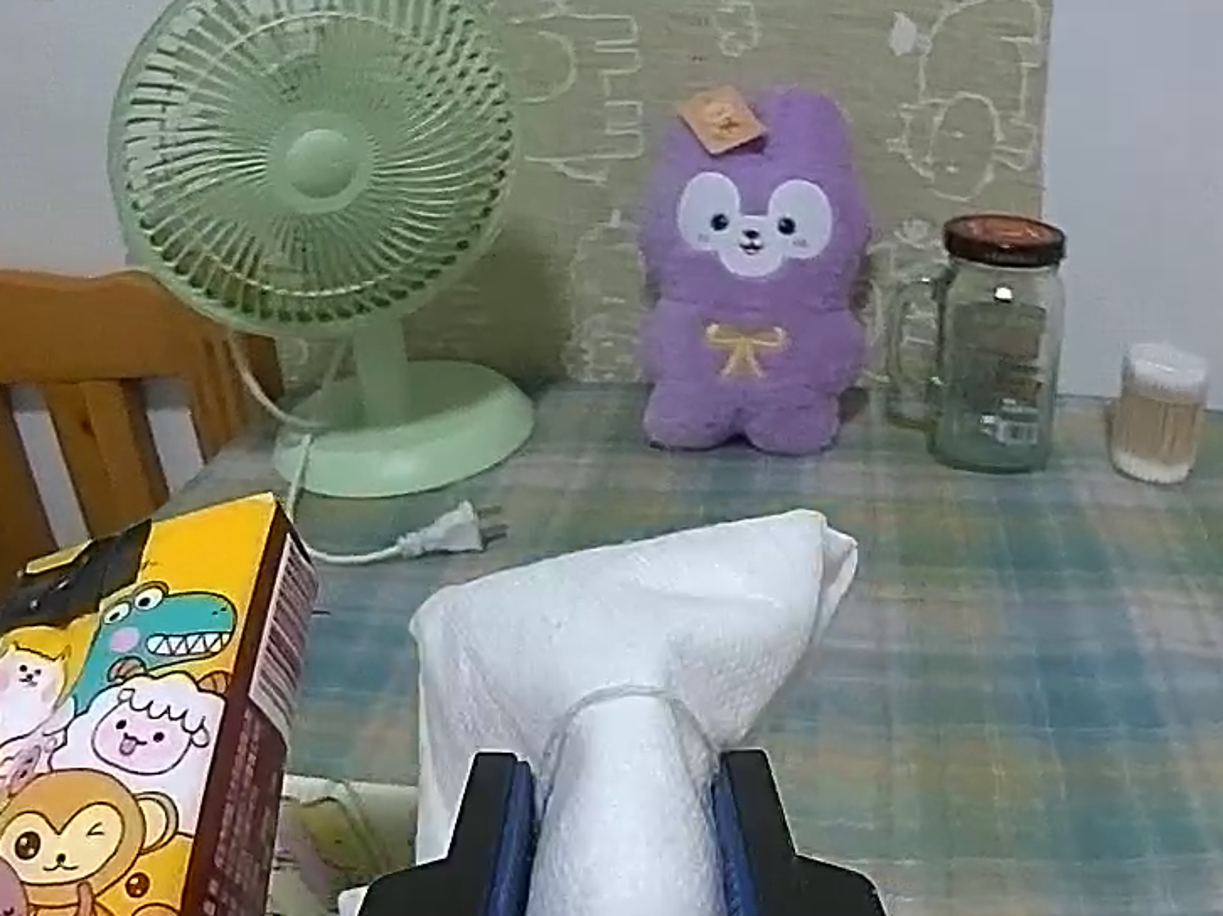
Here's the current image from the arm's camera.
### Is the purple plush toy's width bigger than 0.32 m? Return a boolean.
false

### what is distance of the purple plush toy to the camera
about 0.585 m

